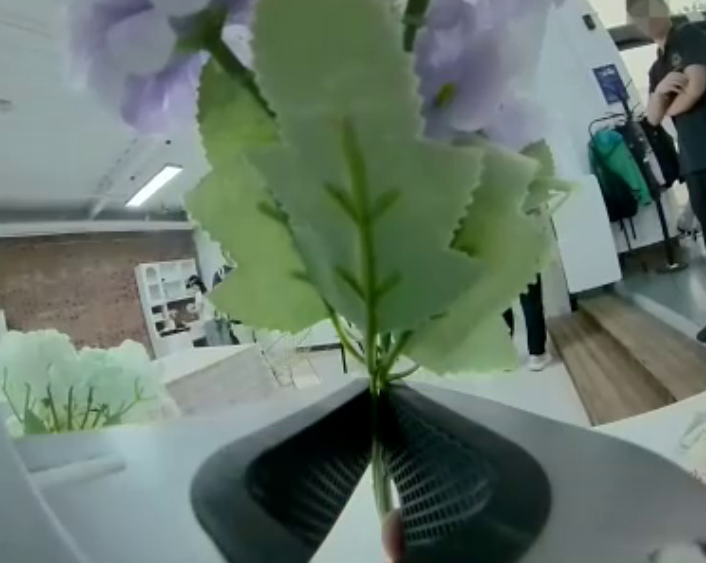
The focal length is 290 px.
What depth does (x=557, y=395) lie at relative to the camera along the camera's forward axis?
4.731ft

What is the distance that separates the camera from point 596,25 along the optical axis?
5.992 ft

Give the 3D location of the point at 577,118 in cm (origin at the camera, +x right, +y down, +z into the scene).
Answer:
(236.5, -167.6, 219.4)

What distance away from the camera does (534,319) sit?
1797 mm

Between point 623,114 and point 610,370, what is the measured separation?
2622 millimetres

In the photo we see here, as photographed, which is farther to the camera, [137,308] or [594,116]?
[137,308]

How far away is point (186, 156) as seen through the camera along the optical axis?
3174 millimetres

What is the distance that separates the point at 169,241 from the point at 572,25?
6700mm

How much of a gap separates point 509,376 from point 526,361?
206 mm

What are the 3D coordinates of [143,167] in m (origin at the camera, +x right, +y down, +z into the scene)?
(-2.726, -1.368, 3.107)

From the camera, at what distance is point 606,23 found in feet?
6.024

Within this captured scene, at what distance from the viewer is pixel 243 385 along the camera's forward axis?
57.23 inches

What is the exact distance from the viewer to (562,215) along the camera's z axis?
2.197m

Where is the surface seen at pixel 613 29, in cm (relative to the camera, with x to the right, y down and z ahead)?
(311.2, -296.2, 181.4)

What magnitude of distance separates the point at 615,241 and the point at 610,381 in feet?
6.028

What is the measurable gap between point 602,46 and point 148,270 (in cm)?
698.2

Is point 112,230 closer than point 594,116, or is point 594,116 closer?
point 594,116

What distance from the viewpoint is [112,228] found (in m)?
3.640

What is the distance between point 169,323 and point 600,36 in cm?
719.2

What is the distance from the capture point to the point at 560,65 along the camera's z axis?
2164mm
